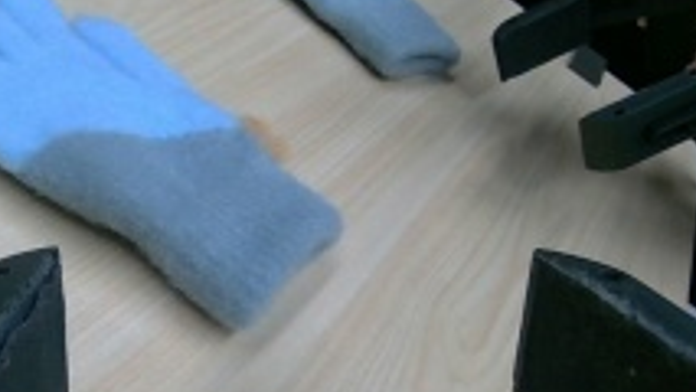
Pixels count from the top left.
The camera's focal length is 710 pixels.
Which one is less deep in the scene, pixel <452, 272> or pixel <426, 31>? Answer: Pixel <452, 272>.
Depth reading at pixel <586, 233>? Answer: 11.9 in.
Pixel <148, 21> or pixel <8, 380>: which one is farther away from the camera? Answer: Pixel <148, 21>.
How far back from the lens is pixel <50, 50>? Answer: 7.6 in.
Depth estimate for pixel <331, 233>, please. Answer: 7.6 in.
